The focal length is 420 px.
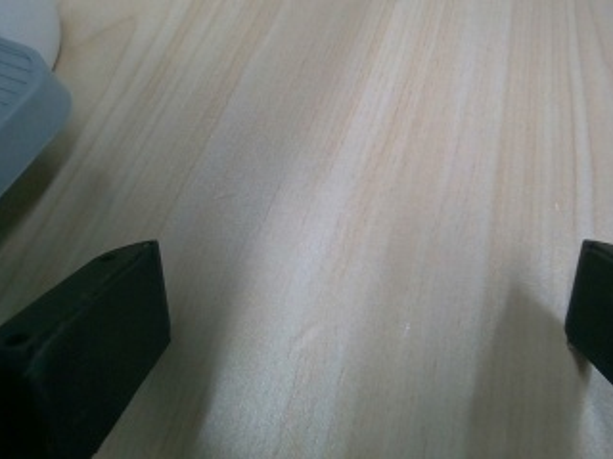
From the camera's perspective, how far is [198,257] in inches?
4.22

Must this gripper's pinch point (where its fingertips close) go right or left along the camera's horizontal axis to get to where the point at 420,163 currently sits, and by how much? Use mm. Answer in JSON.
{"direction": "right", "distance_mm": 18}

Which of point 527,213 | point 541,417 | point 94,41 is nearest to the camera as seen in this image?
point 541,417

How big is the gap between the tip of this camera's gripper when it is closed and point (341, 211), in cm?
1.4

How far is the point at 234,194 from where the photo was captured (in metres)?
0.12

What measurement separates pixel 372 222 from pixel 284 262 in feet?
0.08

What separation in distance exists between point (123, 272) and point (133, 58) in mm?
97

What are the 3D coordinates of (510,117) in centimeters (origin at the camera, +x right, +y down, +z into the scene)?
(6.3, -3.4, 12.5)

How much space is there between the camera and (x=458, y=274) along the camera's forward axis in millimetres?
103

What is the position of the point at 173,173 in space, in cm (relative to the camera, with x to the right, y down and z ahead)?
(-3.7, -1.6, 11.9)

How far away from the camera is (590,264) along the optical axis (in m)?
0.08

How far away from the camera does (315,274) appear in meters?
0.10

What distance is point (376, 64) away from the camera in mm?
136

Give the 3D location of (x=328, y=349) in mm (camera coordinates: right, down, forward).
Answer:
(5, 28, 96)

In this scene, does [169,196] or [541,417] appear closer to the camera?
[541,417]

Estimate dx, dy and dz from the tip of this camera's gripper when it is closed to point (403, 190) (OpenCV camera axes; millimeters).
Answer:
(12, -18, 1)

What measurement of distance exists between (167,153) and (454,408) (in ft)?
0.33

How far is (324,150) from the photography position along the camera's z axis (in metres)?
0.12

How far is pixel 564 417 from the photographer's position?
3.43 inches

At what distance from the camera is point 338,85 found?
13.2 cm

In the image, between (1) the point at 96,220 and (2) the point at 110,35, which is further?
(2) the point at 110,35

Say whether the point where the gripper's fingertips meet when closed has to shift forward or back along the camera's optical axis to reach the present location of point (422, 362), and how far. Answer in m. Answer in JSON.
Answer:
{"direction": "back", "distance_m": 0.020}

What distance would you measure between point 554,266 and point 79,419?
10.6 centimetres

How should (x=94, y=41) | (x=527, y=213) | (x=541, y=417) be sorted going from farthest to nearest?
(x=94, y=41) → (x=527, y=213) → (x=541, y=417)

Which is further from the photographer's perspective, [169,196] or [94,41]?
[94,41]

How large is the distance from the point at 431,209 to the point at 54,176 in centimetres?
10.5

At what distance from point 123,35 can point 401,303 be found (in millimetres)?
129
